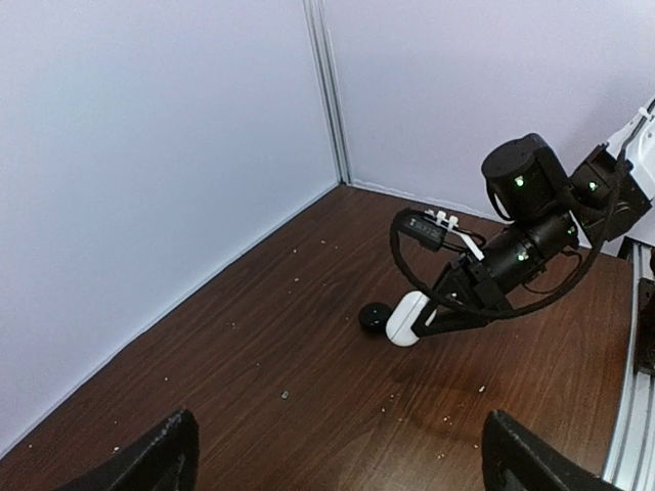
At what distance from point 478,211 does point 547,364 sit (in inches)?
15.90

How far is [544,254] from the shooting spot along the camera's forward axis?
297mm

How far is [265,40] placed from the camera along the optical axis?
2.030 feet

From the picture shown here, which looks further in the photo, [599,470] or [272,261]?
[272,261]

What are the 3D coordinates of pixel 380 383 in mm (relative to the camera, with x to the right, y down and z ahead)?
(55, 161, 415)

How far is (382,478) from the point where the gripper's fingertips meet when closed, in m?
0.295

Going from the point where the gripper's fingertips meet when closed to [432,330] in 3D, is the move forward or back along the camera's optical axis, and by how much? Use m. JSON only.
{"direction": "forward", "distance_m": 0.255}

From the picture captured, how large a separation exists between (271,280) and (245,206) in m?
0.191

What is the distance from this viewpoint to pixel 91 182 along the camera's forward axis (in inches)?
17.70

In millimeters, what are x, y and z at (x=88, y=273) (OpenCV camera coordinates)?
(-417, 29, 477)

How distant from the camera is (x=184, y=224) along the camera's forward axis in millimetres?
607

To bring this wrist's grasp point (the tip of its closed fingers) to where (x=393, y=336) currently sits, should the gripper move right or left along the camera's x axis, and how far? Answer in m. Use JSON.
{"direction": "right", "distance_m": 0.061}

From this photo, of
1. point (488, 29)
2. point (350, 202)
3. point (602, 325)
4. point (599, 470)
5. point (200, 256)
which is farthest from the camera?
point (350, 202)

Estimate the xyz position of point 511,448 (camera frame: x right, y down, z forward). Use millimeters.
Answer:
(46, 50, 73)

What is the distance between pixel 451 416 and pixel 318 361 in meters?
0.193

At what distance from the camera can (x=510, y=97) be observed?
0.539 m

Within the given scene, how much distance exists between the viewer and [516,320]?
1.463 ft

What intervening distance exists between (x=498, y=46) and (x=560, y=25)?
12.4 centimetres

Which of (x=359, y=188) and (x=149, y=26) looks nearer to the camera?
(x=149, y=26)

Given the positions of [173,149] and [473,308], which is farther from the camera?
[173,149]

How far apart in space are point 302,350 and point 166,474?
16.18 inches

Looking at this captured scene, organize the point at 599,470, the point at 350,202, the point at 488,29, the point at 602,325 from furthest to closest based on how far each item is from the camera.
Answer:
the point at 350,202 > the point at 488,29 > the point at 602,325 > the point at 599,470

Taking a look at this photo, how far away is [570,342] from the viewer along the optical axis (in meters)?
0.394

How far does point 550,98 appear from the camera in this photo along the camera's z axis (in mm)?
489

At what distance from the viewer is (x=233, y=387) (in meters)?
0.444

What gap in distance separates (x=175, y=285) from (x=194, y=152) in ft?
0.841

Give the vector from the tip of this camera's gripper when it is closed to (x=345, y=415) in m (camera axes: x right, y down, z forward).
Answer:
(0.010, 0.140, 0.294)
